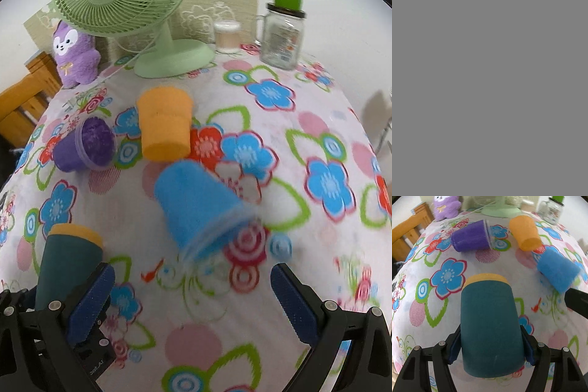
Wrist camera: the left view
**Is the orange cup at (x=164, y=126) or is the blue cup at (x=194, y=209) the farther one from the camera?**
the orange cup

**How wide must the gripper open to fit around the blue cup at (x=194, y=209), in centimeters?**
~5.9 centimeters

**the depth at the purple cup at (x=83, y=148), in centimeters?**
~17.7 centimeters

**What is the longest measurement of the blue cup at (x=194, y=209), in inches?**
~3.4 inches

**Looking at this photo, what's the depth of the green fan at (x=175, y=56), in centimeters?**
~28.6 centimeters

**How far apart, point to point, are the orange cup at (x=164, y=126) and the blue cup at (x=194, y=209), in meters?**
~0.101 meters

